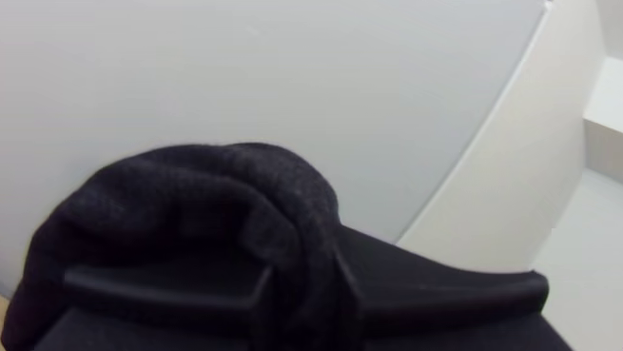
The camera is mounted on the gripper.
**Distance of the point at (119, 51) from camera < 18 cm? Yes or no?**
No.

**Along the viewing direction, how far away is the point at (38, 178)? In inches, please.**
Around 13.2 in.

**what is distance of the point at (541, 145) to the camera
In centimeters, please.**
Around 82.3 cm.

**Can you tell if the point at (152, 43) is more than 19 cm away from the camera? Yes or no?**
Yes.

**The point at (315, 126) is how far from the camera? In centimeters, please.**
Around 48.6 cm.

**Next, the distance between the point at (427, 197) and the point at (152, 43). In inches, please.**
Around 22.9 in.

